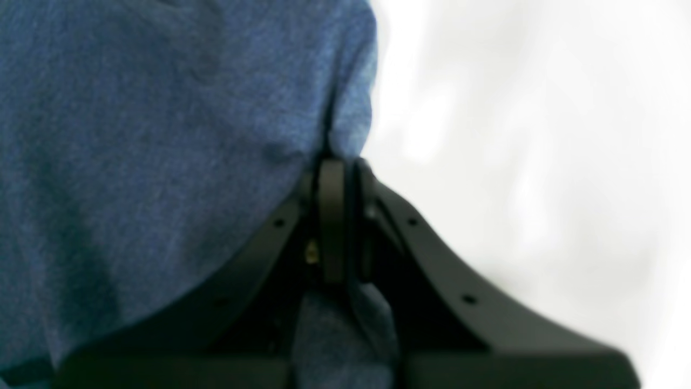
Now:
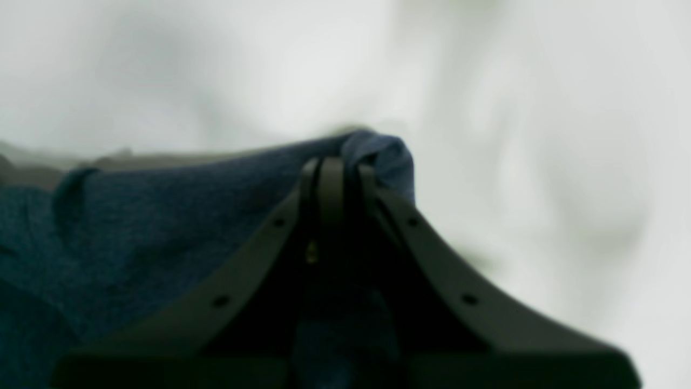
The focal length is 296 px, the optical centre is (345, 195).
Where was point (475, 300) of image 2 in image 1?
on the gripper
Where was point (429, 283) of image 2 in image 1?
on the gripper
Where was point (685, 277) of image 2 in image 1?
hidden
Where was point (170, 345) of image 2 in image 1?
on the gripper
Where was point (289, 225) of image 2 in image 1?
on the gripper
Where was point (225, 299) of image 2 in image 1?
on the gripper
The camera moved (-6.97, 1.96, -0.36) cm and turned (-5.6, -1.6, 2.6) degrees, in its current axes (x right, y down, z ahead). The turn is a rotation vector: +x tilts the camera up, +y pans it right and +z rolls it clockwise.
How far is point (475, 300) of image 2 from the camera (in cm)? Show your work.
Same point in image 1: it moves with the camera, so can't triangulate
Depth ≈ 5.8 cm
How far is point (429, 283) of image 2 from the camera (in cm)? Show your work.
Same point in image 1: it moves with the camera, so can't triangulate
Depth ≈ 6.2 cm
